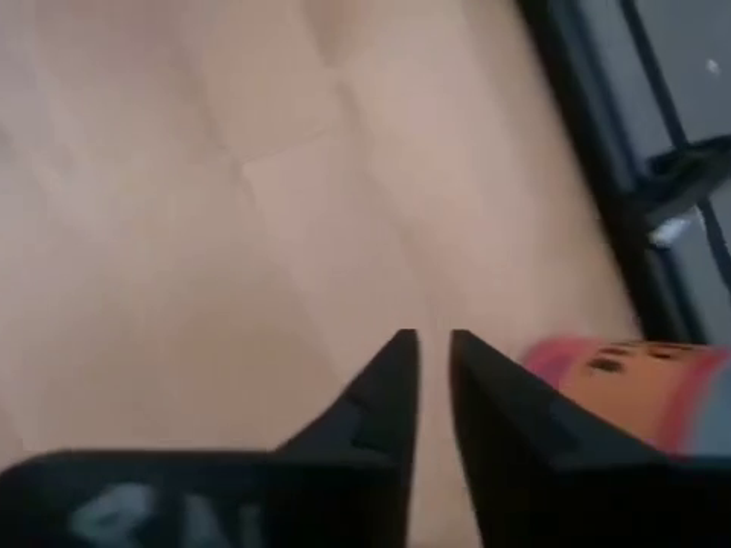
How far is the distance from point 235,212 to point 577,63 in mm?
164

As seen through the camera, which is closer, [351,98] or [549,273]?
[351,98]

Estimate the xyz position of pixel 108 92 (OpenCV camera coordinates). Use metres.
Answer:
(-0.085, -0.060, 0.166)

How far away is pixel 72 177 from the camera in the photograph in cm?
16.1

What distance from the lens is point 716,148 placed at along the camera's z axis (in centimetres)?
22.3

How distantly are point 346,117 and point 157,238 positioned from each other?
8.3cm

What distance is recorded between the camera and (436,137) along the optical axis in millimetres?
207

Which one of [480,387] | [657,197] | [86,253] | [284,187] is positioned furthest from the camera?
[657,197]

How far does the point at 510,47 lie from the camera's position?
223 mm

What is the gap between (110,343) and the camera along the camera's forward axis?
0.161 m

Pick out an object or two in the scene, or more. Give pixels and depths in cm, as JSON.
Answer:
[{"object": "red-labelled can", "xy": [657, 391], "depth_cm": 15.4}]

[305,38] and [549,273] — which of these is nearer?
[305,38]

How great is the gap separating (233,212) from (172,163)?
0.026m

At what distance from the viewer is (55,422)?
0.155 meters

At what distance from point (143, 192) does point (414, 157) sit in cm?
10.3

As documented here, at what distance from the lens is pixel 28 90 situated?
0.518ft

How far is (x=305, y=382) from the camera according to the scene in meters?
0.182

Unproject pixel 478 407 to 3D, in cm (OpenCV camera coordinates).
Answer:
(1.9, 2.2, 8.1)
